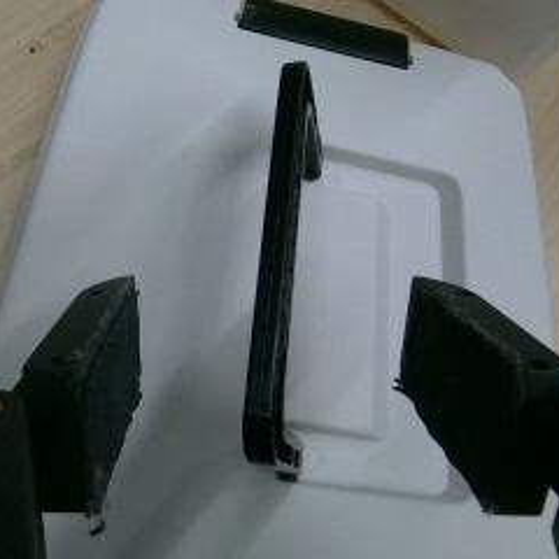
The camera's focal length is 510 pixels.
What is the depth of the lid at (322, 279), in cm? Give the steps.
Physical span ≈ 17.8 cm
Opposite edges: (8, 279), (543, 279)
Span in pixels = 543 − 8 = 535 px
Distance from the camera = focal length × physical span / span in pixels = 510 × 17.8 / 535 = 17.0 cm
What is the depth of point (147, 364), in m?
0.145
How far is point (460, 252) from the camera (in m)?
0.176
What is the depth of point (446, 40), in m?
0.236
